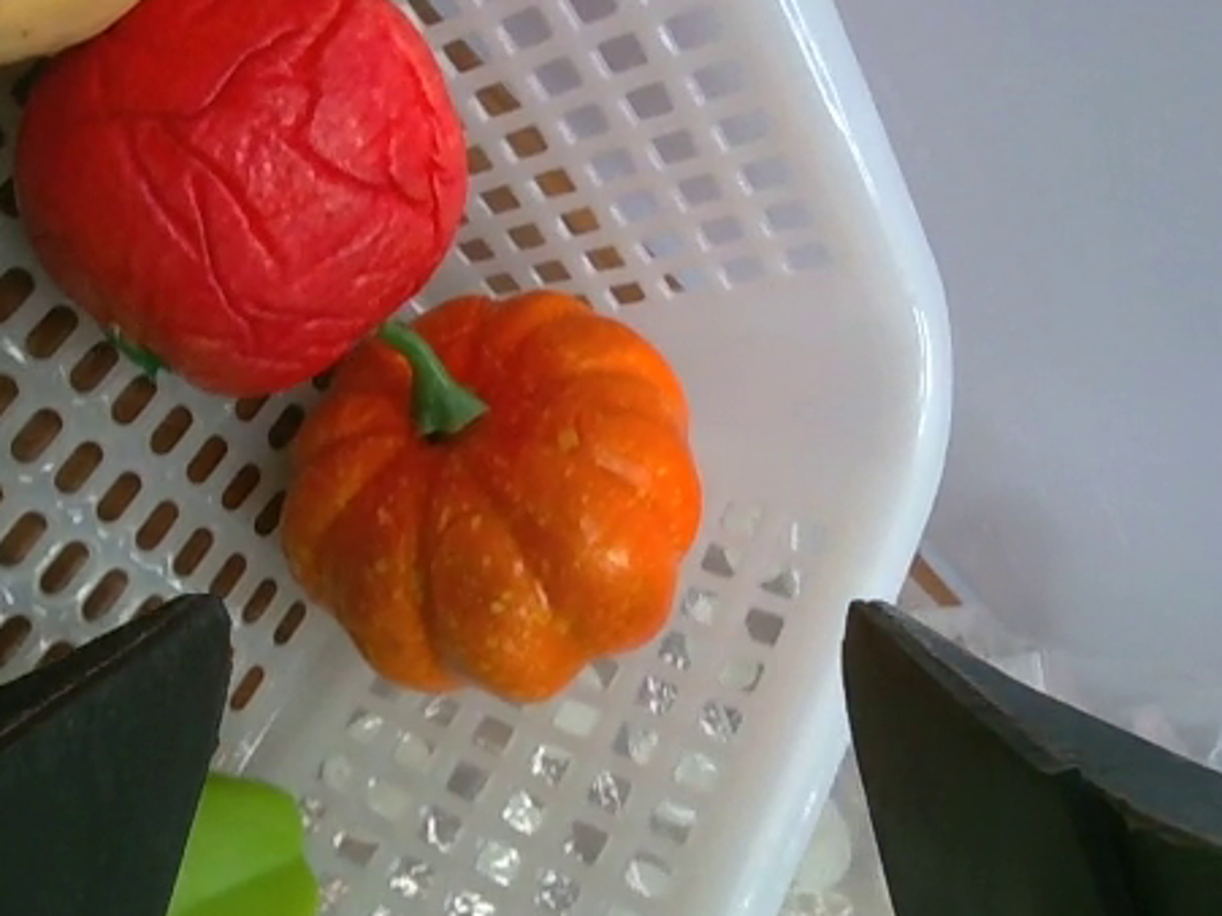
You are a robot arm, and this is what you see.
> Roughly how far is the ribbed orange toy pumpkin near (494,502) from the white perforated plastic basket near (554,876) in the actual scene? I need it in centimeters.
approx 7.4 centimeters
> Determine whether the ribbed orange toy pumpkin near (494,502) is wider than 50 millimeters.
yes
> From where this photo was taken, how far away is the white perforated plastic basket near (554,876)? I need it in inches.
Around 7.8 inches.
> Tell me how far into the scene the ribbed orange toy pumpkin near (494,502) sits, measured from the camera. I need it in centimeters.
Depth: 18.2 centimeters.
